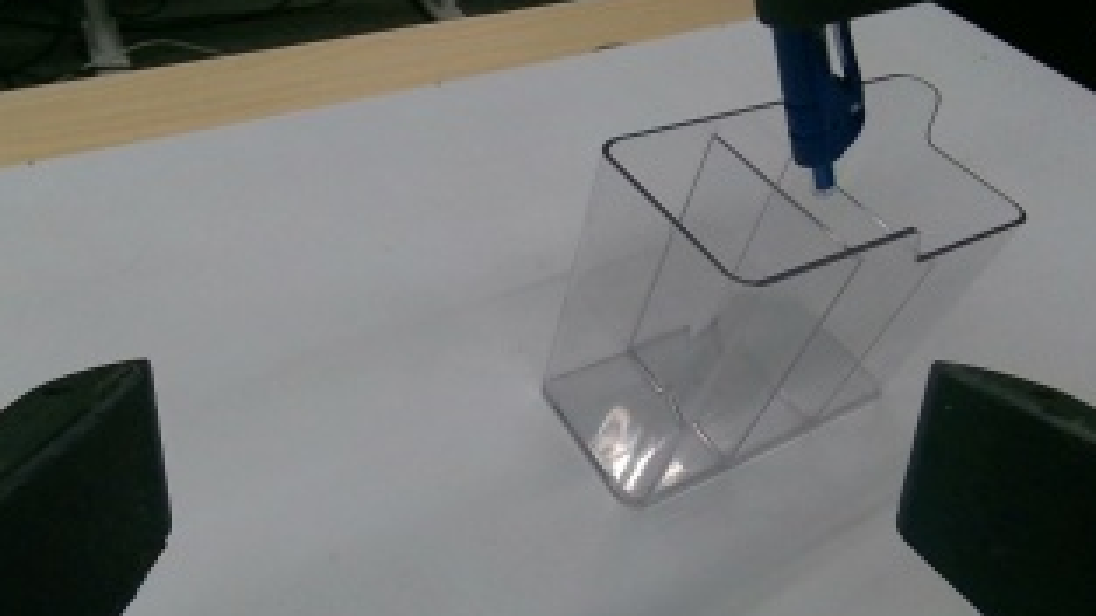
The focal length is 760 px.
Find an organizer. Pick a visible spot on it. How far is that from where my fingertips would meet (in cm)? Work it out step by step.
Where the fingertips would meet: pixel (550, 395), depth ~ 11.2 cm
Organizer: pixel (765, 285), depth ~ 17.3 cm
Forward = object depth - fingertip depth = 17.3 - 11.2 = 6.1 cm
Right of the fingertips ~ 5.5 cm
Down from the fingertips ~ -2.4 cm
Total distance = sqrt(forward**2 + right**2 + down**2) = sqrt(6.1**2 + 5.5**2 + (-2.4)**2) = 8.6 cm
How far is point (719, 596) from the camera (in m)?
0.235
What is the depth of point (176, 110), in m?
0.398
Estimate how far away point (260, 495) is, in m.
0.240
